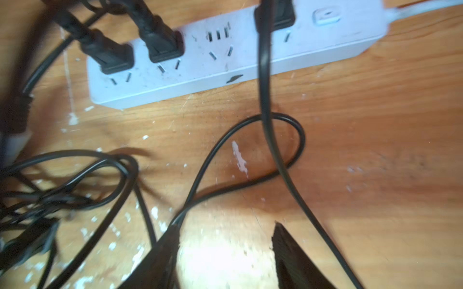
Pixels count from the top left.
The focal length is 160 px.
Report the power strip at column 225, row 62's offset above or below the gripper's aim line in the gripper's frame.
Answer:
Up 8.3 cm.
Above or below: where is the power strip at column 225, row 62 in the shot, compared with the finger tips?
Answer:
Above.
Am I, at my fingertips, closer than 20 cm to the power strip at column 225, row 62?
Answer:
Yes.
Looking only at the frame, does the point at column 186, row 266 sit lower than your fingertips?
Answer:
Yes.
